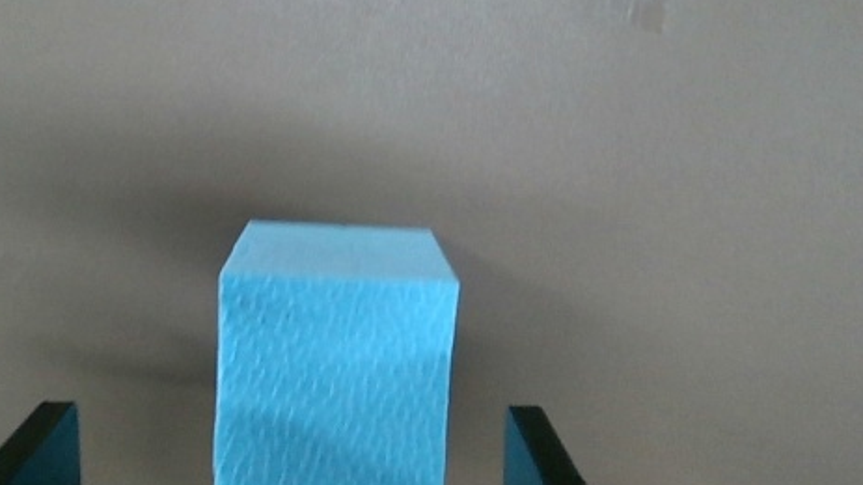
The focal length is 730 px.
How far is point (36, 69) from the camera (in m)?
0.223
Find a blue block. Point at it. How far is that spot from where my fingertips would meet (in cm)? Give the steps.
Where the fingertips would meet: pixel (294, 419), depth ≈ 16.4 cm
Blue block: pixel (336, 314), depth ≈ 16.8 cm
Forward = object depth - fingertip depth = 16.8 - 16.4 = 0.4 cm
Right of the fingertips ≈ 1.0 cm
Down from the fingertips ≈ -2.3 cm
Straight-line distance = √(forward² + right² + down²) = √(0.4² + 1.0² + (-2.3)²) = 2.5 cm
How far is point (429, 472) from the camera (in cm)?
17.0
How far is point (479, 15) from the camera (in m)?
0.221
